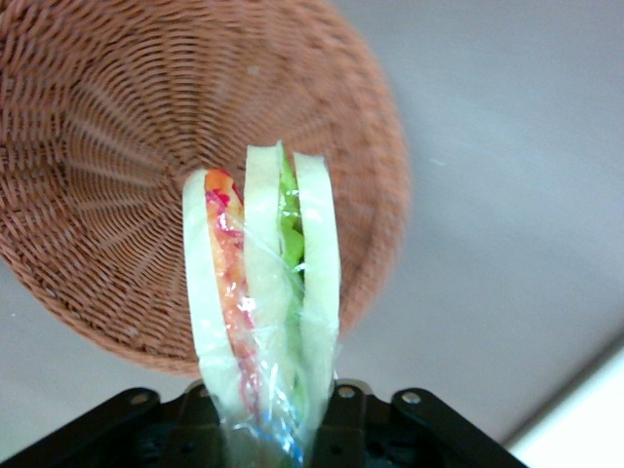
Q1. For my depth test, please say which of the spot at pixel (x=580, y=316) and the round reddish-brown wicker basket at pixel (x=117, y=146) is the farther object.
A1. The spot at pixel (x=580, y=316).

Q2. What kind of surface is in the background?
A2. It is a plain, smooth, light grey surface.

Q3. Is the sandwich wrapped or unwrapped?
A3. Wrapped in clear plastic

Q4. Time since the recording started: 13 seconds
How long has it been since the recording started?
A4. 13 seconds

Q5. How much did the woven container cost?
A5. The photo doesn't show its price, so I can't tell.

